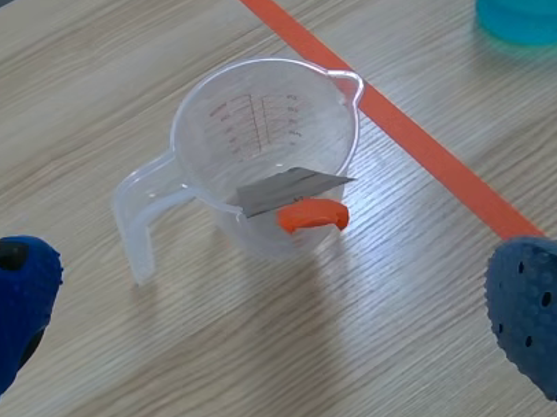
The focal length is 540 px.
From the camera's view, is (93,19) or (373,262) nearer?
(373,262)

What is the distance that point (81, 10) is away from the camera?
0.48 meters

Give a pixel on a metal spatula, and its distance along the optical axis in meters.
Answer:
(288,188), 0.252 meters

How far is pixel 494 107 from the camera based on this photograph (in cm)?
36.9

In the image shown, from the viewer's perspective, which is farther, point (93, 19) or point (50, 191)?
point (93, 19)

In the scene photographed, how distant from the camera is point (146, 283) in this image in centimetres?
32.5

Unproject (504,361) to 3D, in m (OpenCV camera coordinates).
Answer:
(0.114, 0.078, 0.281)

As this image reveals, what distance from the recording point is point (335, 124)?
289 millimetres

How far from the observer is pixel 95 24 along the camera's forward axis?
467 mm

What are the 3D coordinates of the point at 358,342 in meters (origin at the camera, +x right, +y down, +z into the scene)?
(0.043, 0.073, 0.293)

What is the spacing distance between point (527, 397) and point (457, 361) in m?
0.04

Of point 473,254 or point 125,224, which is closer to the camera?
point 125,224

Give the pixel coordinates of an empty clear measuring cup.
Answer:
[268, 144]

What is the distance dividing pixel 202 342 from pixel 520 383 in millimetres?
166

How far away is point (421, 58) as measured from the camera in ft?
1.31

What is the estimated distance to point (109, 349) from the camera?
304 mm

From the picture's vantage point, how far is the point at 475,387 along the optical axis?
275 mm

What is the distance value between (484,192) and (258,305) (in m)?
0.15

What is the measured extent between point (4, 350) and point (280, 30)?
385 mm
